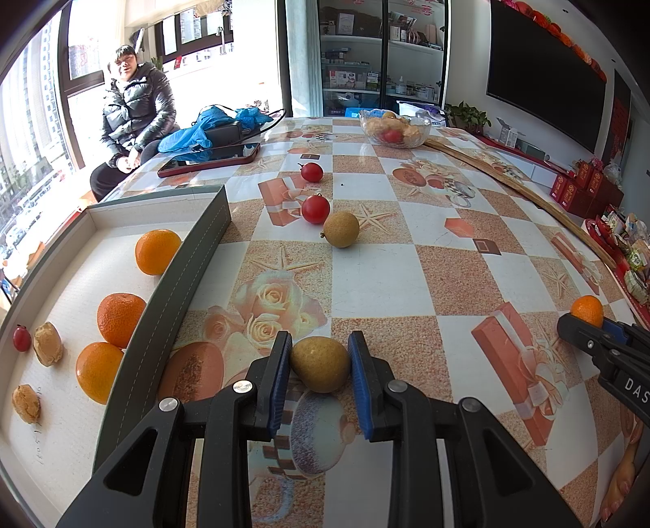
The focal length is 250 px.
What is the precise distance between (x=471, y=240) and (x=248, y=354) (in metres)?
0.196

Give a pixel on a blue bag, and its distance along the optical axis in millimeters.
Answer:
(192,137), 349 millimeters

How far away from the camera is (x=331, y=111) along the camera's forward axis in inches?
59.68

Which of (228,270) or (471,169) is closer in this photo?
(228,270)

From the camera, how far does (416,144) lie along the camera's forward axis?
0.338m

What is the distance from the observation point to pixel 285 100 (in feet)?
3.893

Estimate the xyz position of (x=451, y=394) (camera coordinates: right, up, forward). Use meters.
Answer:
(0.067, -0.059, 0.104)

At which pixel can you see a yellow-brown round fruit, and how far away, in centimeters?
(320, 368), 9.9 centimeters

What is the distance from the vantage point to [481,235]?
192 millimetres

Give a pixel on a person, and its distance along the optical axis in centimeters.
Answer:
(132, 118), 80.6 centimeters

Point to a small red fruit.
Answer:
(21, 338)

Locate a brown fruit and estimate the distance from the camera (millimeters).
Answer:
[341,229], 164 millimeters

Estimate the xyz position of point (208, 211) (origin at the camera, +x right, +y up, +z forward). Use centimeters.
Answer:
(-7.9, 4.7, 16.2)

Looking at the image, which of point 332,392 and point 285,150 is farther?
point 285,150

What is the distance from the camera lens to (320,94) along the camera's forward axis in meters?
1.296

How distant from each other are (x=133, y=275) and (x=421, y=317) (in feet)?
0.693

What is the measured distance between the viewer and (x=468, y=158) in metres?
0.322

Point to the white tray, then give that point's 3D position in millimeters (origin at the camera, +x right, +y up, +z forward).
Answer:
(187, 264), at (-81, 8, 140)

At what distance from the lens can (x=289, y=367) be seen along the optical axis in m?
0.104

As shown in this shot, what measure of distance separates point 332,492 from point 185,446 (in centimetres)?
6.4

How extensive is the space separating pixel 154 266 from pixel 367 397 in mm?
156

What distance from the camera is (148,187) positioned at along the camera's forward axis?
0.285 m

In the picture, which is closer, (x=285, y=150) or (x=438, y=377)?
(x=438, y=377)
